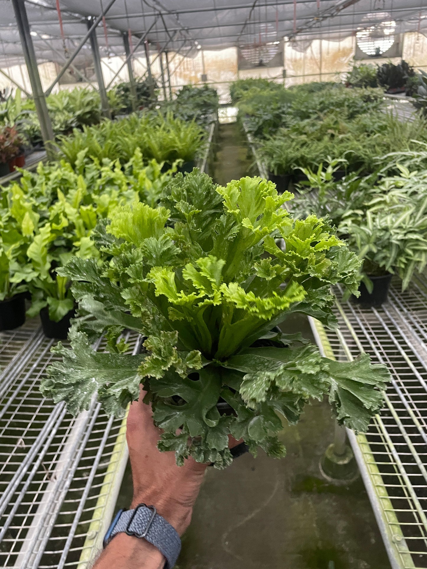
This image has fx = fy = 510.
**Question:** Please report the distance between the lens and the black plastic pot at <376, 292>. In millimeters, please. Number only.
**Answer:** 1573

